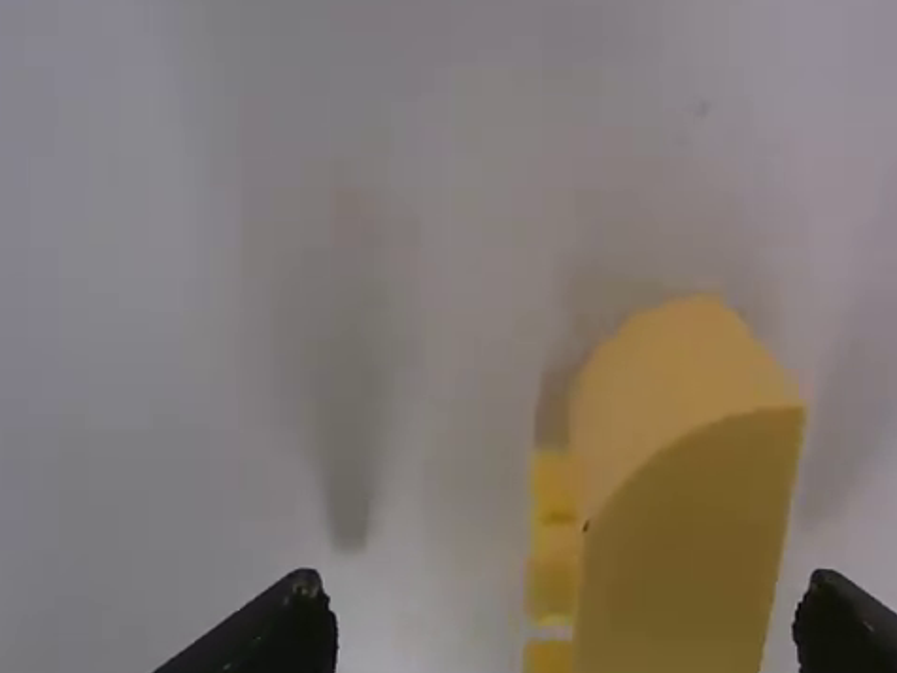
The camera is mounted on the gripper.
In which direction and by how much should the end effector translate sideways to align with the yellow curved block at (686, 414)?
right by 1.1 cm

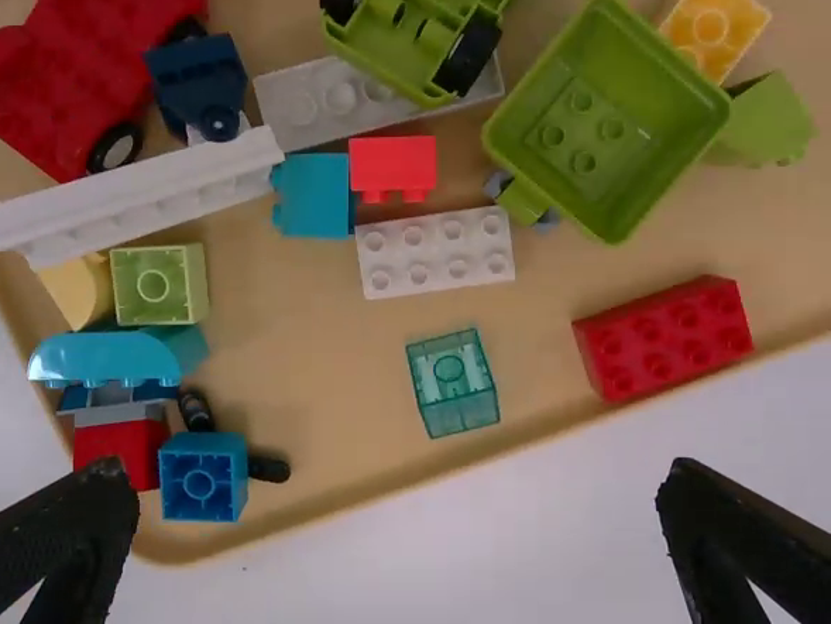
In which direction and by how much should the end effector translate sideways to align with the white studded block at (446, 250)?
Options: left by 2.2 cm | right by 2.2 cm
right by 2.2 cm

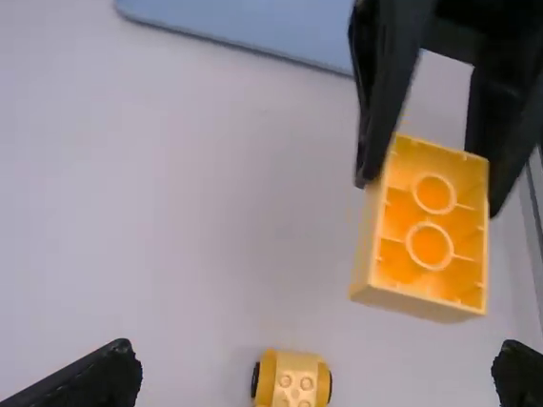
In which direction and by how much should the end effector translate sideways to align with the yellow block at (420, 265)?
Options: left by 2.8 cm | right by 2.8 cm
right by 2.8 cm

